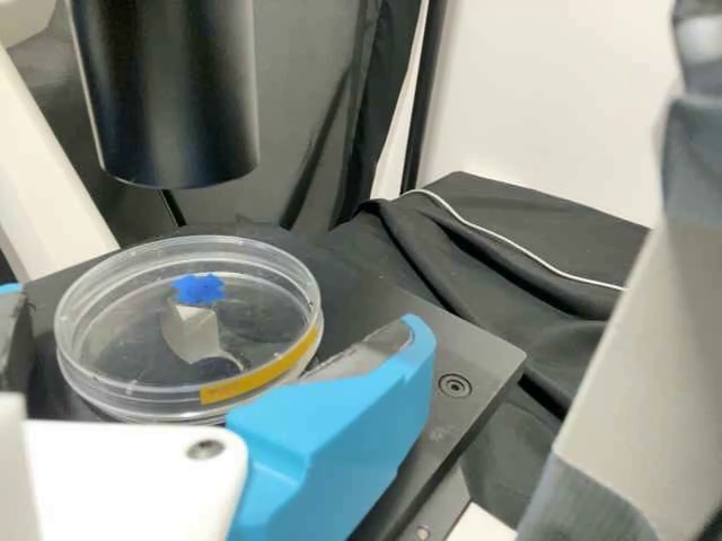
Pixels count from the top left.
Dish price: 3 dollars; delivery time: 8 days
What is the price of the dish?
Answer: 3 dollars
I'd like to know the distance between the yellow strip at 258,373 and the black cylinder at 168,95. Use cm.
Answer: 8.9 cm.
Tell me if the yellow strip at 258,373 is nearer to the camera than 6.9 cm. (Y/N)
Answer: N.
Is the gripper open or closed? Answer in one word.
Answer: Open
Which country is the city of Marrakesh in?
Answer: Marrakesh is in Morocco.
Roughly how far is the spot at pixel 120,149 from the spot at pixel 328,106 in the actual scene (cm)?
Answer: 84.0 cm.
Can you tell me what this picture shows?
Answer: A clear round dish with a blue mark and a yellow strip sits on a dark platform beneath a black cylinder, with a blue gripper finger in front.
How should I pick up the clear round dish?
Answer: Gently by its sides, keeping it level.
